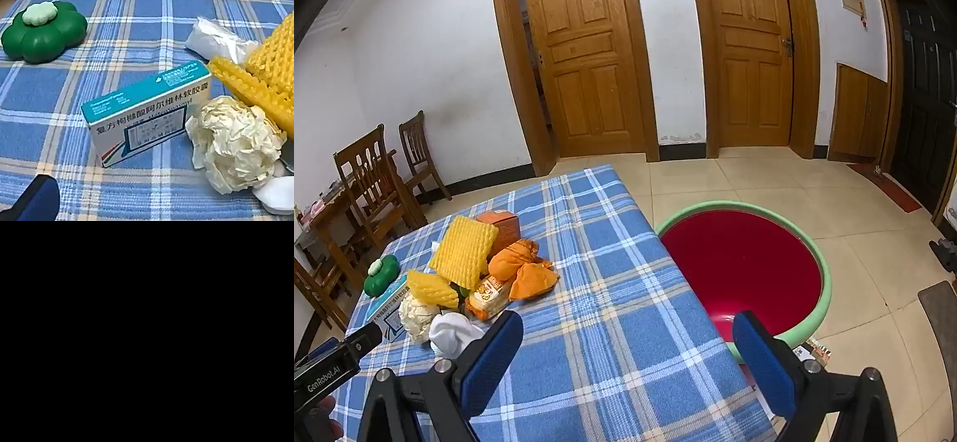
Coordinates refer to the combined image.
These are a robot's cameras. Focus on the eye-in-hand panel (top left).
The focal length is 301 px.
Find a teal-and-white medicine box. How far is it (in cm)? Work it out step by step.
Position in the image: (142, 110)
Edge pixels: (90, 137), (210, 86)
Apparent span = sqrt((210 - 90)^2 + (137 - 86)^2) = 130 px
Physical span: about 8.8 cm
Distance from the camera = focal length * physical span / apparent span = 301 * 8.8 / 130 = 20.4 cm
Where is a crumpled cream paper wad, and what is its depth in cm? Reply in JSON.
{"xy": [236, 141], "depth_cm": 16.9}
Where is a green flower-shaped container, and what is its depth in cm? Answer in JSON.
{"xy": [43, 32], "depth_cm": 27.0}
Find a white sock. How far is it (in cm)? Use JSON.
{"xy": [292, 188], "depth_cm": 17.6}
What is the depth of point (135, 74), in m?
0.273
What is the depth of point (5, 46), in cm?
26.8
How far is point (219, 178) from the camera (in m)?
0.180
